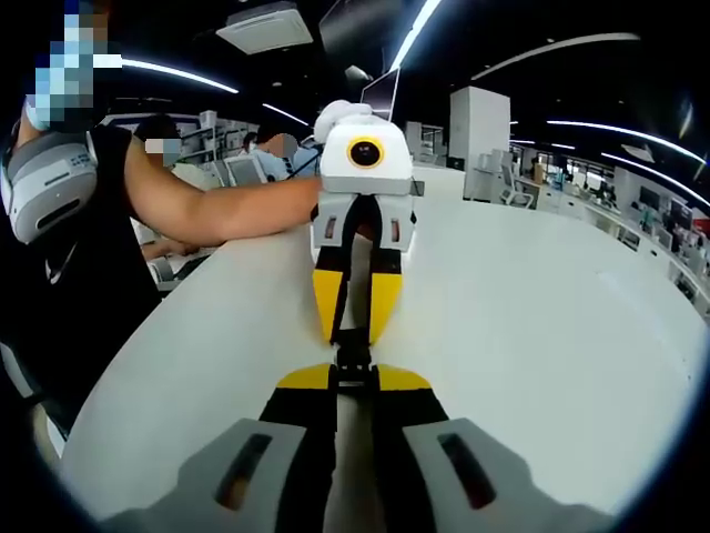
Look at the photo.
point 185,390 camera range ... 10.2 centimetres.
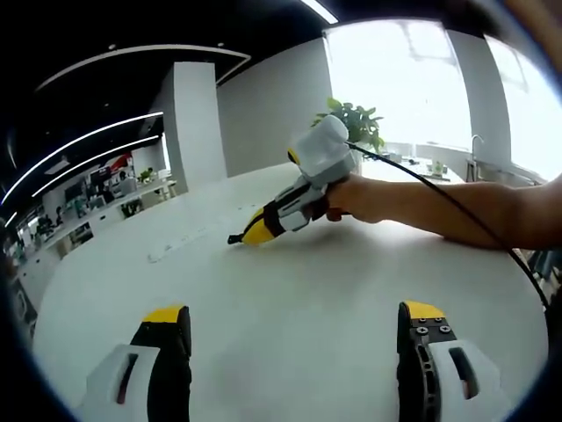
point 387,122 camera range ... 179.3 centimetres.
